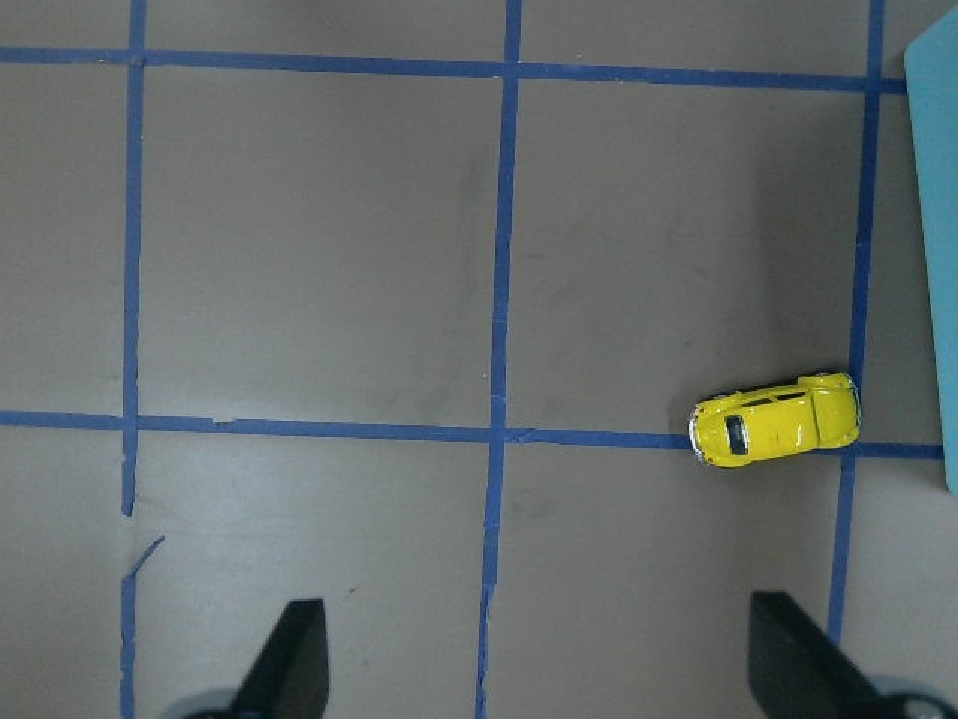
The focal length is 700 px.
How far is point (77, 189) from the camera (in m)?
0.455
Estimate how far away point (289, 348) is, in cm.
46.5
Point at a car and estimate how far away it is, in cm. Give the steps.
Position in the image: (770, 423)
Edge pixels: (690, 437), (859, 404)
Size in pixels = √((859 − 690)² + (437 − 404)²) = 172 px
Actual size ≈ 11.0 cm
Distance from the camera = focal length × actual size ÷ size in pixels = 700 × 11.0 ÷ 172 = 44.8 cm
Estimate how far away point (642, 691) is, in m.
0.486
